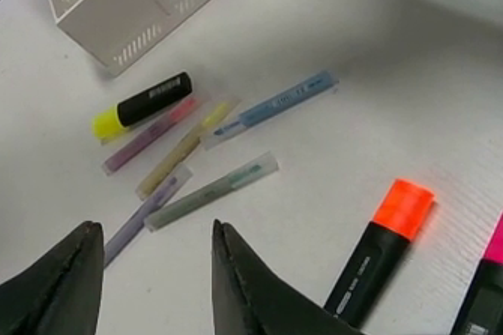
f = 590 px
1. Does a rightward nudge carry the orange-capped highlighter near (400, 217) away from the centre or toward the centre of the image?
away from the centre
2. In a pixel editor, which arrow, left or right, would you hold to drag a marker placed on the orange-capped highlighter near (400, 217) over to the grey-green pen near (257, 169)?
left
